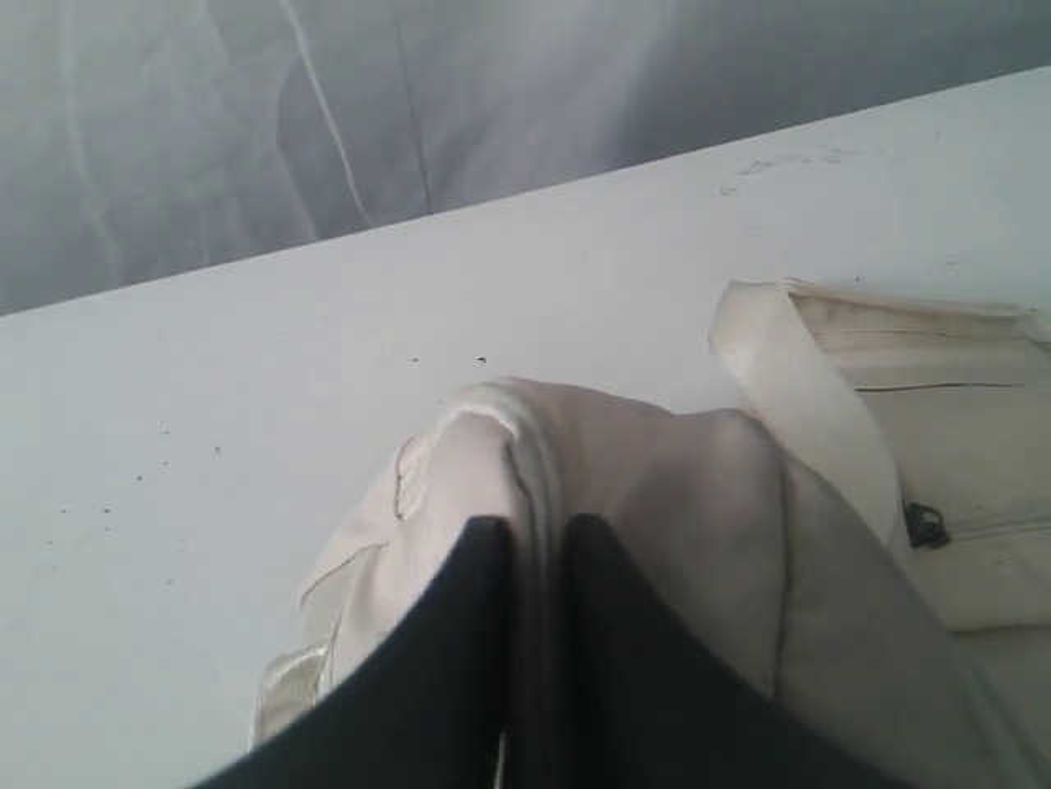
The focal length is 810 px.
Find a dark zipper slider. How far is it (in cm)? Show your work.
Pixel: (925, 525)
Edge pixels: (922, 505), (932, 548)
Size in pixels = √((932 − 922)² + (548 − 505)²) = 44 px
Real size ≈ 1.6 cm
Depth = focal length × real size ÷ size in pixels = 810 × 1.6 ÷ 44 = 29.5 cm
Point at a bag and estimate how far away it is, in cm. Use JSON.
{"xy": [913, 403], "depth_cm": 32.8}
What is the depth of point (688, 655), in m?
0.08
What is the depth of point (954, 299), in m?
0.41
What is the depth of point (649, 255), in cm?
44.4
